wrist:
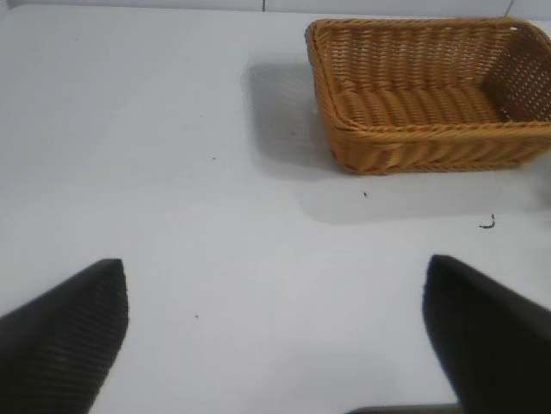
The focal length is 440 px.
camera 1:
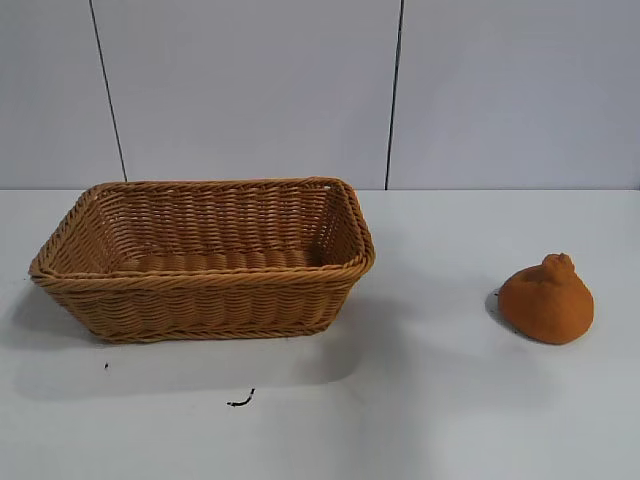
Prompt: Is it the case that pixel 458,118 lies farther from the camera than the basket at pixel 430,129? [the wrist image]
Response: yes

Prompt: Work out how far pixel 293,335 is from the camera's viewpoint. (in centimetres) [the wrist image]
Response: ~34.1 cm

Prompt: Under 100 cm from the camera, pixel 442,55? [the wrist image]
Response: yes

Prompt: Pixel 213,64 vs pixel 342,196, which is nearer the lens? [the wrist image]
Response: pixel 342,196

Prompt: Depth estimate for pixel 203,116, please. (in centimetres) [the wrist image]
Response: ~47.9 cm

